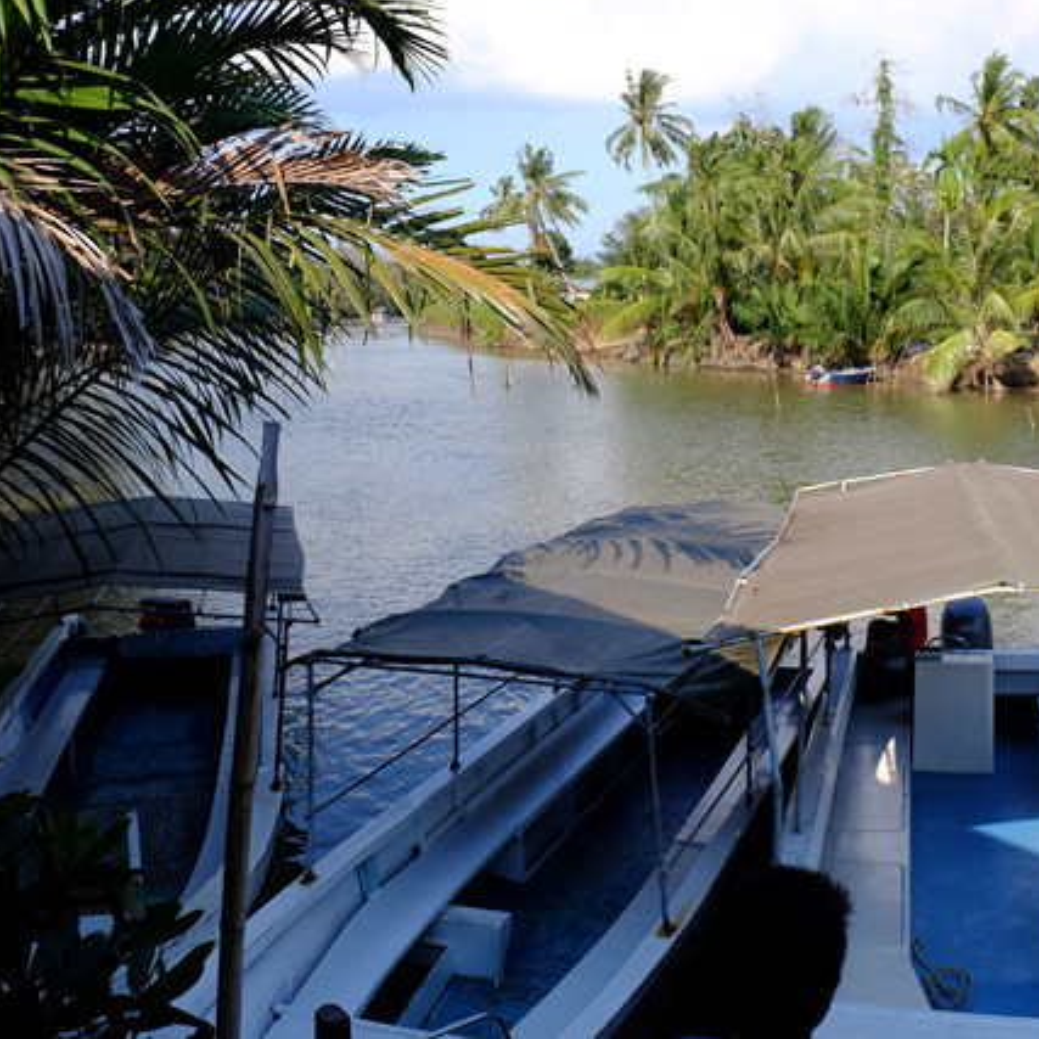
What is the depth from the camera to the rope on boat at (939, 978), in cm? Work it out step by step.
Edges: (910, 956), (972, 1000)
Actual span parallel to the image plane: about 32.0 cm
Span in pixels = sqrt((972 - 910)^2 + (1000 - 956)^2) = 76 px
Focal length: about 1250 px
Distance = focal length * actual span / span in pixels = 1250 * 32.0 / 76 = 526.3 cm
